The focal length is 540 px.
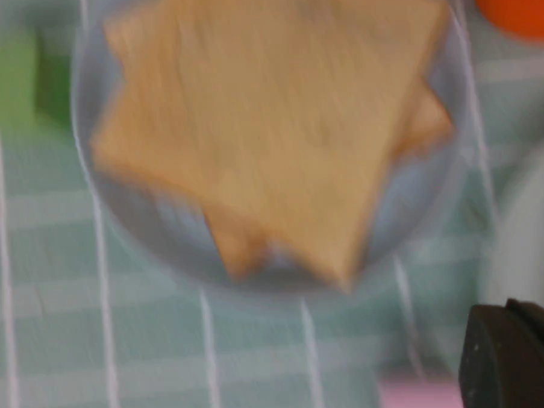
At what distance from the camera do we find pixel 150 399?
0.262 meters

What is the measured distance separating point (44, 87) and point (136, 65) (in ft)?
0.198

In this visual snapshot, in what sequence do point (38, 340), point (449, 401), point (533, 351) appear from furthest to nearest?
point (38, 340) > point (449, 401) > point (533, 351)

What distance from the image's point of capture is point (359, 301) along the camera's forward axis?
261mm

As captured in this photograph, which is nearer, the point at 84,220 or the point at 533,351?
the point at 533,351

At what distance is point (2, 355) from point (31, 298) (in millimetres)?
30

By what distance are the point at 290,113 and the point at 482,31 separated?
0.123 metres

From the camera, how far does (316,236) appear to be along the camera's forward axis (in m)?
0.213

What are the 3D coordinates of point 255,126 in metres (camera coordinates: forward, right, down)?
(0.224, -0.007, -0.032)

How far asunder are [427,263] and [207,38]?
0.145m

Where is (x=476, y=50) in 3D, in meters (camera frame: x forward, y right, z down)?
(0.275, 0.104, -0.078)

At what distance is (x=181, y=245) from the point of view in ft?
0.848

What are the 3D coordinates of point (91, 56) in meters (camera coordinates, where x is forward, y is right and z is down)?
(0.262, -0.085, -0.069)

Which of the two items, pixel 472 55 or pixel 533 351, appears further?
pixel 472 55

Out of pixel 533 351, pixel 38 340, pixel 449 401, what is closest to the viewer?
pixel 533 351

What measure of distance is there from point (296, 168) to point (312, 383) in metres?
0.105

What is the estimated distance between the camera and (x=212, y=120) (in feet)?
0.740

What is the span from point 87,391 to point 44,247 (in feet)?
0.240

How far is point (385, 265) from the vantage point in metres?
0.250

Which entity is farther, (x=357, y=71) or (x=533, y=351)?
(x=357, y=71)

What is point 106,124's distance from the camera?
0.745ft

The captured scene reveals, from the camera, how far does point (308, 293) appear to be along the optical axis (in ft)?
0.809

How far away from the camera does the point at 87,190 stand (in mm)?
274
